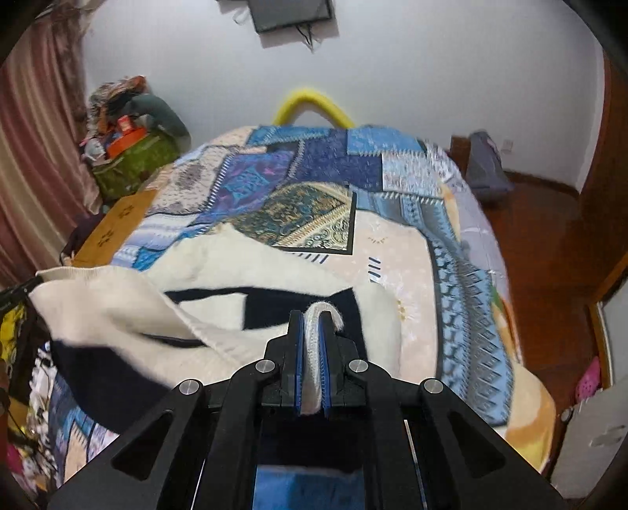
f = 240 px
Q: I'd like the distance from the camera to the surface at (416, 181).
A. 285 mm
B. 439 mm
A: B. 439 mm
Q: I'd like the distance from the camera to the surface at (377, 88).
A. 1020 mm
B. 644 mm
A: A. 1020 mm
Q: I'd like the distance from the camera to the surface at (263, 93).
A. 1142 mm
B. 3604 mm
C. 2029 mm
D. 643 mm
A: A. 1142 mm
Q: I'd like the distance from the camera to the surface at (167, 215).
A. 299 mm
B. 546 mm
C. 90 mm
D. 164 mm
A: B. 546 mm
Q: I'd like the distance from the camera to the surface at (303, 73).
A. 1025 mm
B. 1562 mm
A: A. 1025 mm
